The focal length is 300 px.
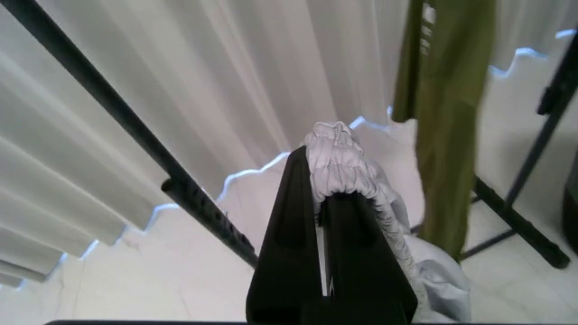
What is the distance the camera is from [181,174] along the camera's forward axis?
42.3 cm

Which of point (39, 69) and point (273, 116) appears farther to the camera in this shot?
point (273, 116)

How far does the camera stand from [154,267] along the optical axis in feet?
3.974

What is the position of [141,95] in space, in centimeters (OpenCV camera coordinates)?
(-48.2, -22.7, 96.5)

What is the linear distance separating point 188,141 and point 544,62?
1.561 meters

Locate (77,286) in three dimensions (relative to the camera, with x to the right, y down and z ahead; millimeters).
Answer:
(-918, 537, 1270)

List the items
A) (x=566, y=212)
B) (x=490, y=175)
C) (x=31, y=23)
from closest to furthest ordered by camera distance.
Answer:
1. (x=31, y=23)
2. (x=566, y=212)
3. (x=490, y=175)

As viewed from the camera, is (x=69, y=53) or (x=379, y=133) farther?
(x=379, y=133)

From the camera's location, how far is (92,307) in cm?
118.2

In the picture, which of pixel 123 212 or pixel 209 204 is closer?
pixel 209 204

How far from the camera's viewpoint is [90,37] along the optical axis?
0.811 meters

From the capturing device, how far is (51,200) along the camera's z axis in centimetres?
111.9

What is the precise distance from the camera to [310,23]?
96.3 centimetres

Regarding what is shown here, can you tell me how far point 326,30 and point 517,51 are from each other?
0.967 meters

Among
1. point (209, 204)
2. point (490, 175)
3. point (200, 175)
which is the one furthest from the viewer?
point (200, 175)

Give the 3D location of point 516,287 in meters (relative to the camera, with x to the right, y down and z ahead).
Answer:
(0.645, 0.349, 0.819)

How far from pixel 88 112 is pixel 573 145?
1.648 m

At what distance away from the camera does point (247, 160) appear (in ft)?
4.361

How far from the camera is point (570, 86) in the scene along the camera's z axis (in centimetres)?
56.6

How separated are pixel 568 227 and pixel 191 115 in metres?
1.238

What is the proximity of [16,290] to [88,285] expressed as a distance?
40.9 centimetres

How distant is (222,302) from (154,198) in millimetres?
586

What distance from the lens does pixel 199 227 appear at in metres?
1.276
